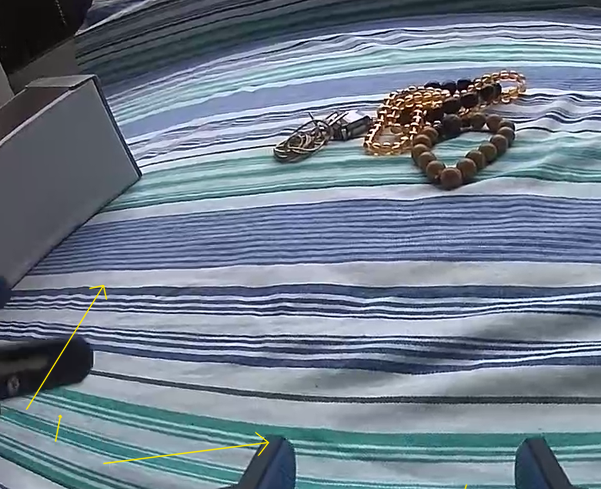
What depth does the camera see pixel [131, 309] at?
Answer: 0.254 m
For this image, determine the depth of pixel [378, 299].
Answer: 0.202 m
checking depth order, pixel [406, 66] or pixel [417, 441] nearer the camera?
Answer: Pixel [417, 441]
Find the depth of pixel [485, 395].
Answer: 0.151 m
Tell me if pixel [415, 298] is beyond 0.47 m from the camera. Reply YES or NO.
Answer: NO
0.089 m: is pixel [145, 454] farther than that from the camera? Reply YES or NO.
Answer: YES
